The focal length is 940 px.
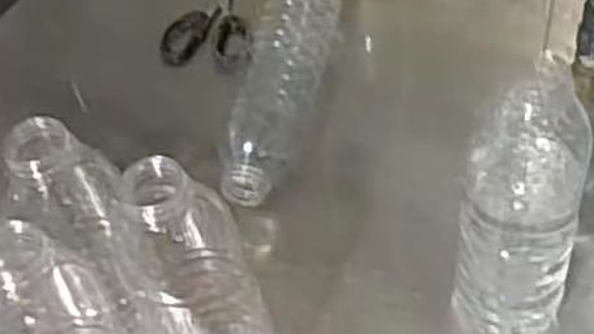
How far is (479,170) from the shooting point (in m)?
0.471

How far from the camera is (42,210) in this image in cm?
43.9

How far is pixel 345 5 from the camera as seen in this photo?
2.496 feet

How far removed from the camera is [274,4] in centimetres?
69.1

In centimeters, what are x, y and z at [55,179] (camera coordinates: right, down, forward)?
(-11.1, 0.6, 43.7)

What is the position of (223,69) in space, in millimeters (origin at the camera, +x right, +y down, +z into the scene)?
(-57, -76, 735)

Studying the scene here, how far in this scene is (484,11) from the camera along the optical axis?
2.481ft

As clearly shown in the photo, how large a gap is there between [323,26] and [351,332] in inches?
9.54

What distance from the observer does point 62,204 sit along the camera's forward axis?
0.444 m

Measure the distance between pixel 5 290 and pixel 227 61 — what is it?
1.217 feet

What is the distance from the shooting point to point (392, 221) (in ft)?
2.055

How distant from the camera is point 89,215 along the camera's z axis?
18.05 inches

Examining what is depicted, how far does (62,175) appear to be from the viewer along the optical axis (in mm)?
439

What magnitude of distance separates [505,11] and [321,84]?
0.587 ft

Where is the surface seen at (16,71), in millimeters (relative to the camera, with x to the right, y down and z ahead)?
(-228, -78, 771)
